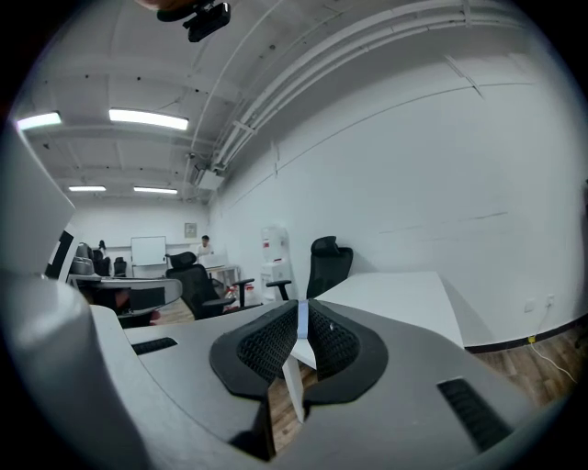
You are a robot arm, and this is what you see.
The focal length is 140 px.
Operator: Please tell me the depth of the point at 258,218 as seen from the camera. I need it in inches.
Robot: 88.8in from the camera.
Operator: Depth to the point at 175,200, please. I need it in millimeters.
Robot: It's roughly 4006mm from the lens.
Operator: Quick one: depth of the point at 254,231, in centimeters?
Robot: Depth: 236.4cm.
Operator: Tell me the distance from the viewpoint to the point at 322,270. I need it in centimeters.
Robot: About 126.0cm from the camera.
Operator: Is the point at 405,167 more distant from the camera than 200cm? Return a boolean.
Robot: False
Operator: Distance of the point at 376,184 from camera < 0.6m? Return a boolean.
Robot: False
